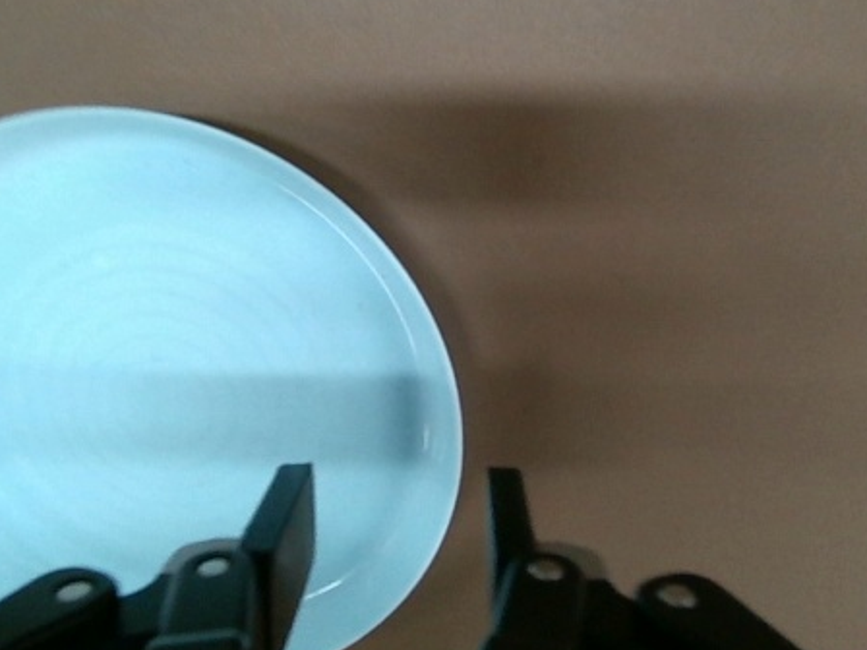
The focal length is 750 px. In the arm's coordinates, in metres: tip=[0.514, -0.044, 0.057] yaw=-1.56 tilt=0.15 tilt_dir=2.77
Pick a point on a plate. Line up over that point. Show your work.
Plate: pixel (119, 354)
Spot straight below the gripper: (425, 387)
Error right in the picture ≈ -0.094 m
Error up in the picture ≈ 0.009 m
Picture right, in the arm's axes = (cos(yaw), sin(yaw)) = (cos(-1.56), sin(-1.56)) = (0.011, -1.000)
Picture up, in the arm's axes = (-sin(yaw), cos(yaw)) = (1.000, 0.011)
Move = error right × picture right + error up × picture up = -0.094 × (0.011, -1.000) + 0.009 × (1.000, 0.011) = (0.008, 0.094) m
Target = tip + move = (0.514, -0.044) + (0.008, 0.094) = (0.522, 0.050) m
Distance to move = √(0.008² + 0.094²) = 0.094 m
Already lined up (within 0.02 m)? 0.094 ≥ 0.02, so no
